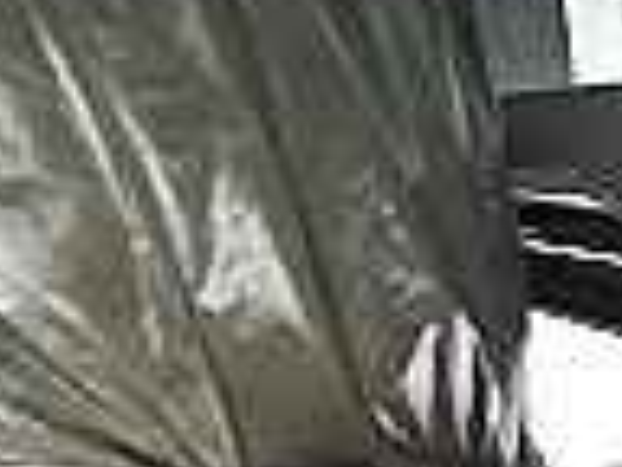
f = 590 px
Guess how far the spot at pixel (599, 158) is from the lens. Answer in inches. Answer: 6.6 in.
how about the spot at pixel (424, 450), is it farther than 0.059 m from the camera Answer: Yes.
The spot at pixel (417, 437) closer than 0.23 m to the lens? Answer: Yes.
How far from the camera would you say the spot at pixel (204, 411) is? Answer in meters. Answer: 0.138 m.
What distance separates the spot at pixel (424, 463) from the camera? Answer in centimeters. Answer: 13.9 cm.
